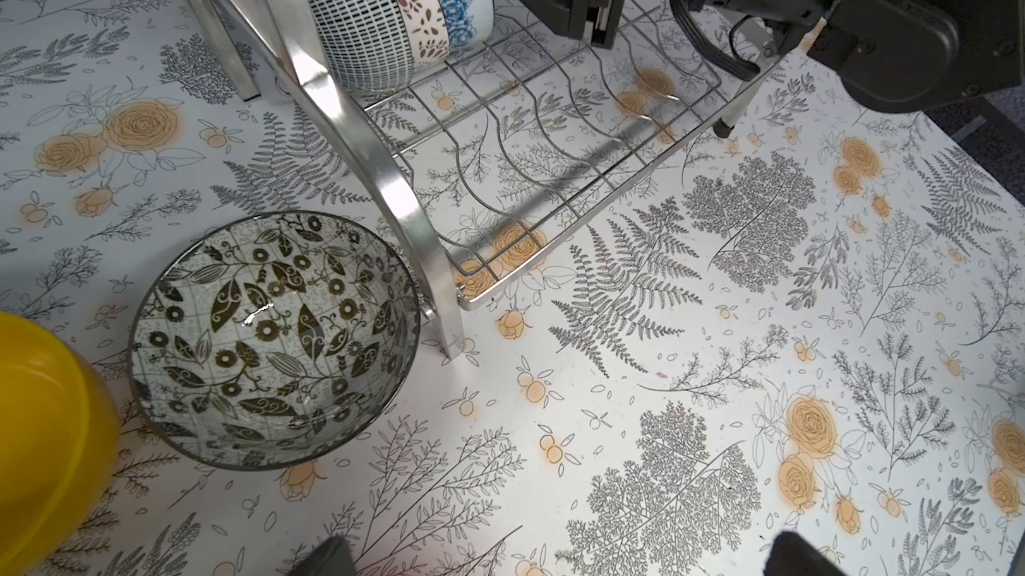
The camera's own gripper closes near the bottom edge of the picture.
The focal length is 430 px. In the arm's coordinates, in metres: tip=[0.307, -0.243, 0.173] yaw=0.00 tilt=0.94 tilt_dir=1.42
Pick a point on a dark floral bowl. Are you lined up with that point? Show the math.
Dark floral bowl: at (273, 340)
Spot straight below the gripper: (497, 542)
Gap right in the image ≈ -0.132 m
Gap up in the image ≈ 0.095 m
Image right, in the arm's axes = (cos(yaw), sin(yaw)) = (cos(0.00), sin(0.00)) = (1.000, 0.000)
Image up, in the arm's axes = (-sin(yaw), cos(yaw)) = (0.000, 1.000)
Move = gap right × image right + gap up × image up = -0.132 × (1.000, 0.000) + 0.095 × (0.000, 1.000) = (-0.132, 0.095) m
Target = tip + move = (0.307, -0.243) + (-0.132, 0.095) = (0.175, -0.148) m
Length of the move = √((-0.132)² + 0.095²) = 0.163 m
Lined up (within 0.02 m)? 0.163 ≥ 0.02, so no
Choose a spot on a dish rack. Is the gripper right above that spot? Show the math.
Dish rack: at (336, 113)
Spot straight below the gripper: (497, 542)
Gap right in the image ≈ -0.075 m
Gap up in the image ≈ 0.126 m
Image right, in the arm's axes = (cos(yaw), sin(yaw)) = (cos(0.00), sin(0.00)) = (1.000, 0.000)
Image up, in the arm's axes = (-sin(yaw), cos(yaw)) = (0.000, 1.000)
Move = gap right × image right + gap up × image up = -0.075 × (1.000, 0.000) + 0.126 × (0.000, 1.000) = (-0.075, 0.126) m
Target = tip + move = (0.307, -0.243) + (-0.075, 0.126) = (0.232, -0.117) m
Length of the move = √((-0.075)² + 0.126²) = 0.147 m
Lined up (within 0.02 m)? 0.147 ≥ 0.02, so no
